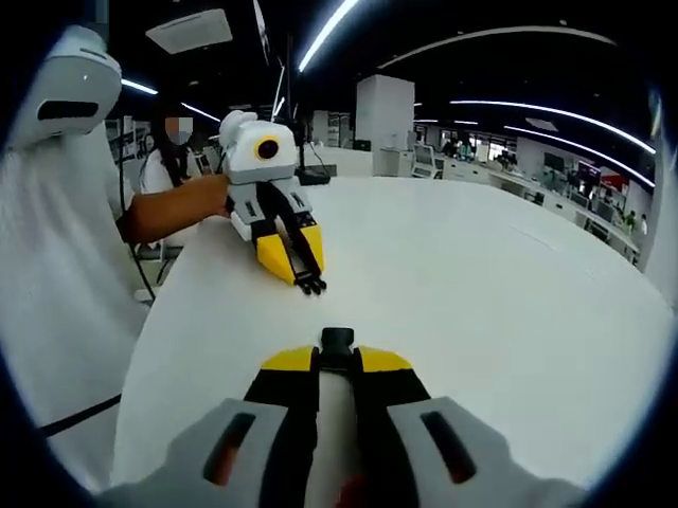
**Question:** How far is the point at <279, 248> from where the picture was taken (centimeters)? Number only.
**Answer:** 19

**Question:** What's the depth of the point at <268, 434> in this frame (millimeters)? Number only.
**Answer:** 44

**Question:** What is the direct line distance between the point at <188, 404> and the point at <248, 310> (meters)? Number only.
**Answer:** 0.09

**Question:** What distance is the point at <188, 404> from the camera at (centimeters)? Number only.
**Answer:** 8

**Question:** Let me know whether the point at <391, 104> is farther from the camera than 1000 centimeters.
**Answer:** no

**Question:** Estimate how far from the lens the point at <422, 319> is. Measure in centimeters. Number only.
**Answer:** 16

